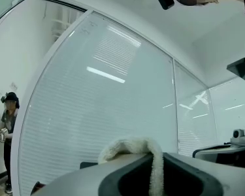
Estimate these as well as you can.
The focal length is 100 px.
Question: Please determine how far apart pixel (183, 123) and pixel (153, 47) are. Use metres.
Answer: 1.010

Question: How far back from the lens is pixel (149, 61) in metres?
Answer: 1.022

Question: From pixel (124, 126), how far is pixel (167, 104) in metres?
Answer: 0.508

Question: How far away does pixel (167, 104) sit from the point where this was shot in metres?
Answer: 0.930

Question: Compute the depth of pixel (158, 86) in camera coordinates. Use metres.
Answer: 0.961

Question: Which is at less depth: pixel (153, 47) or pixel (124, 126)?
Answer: pixel (124, 126)

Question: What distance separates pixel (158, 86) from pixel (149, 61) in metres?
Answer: 0.292

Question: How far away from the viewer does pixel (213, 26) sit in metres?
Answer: 1.030

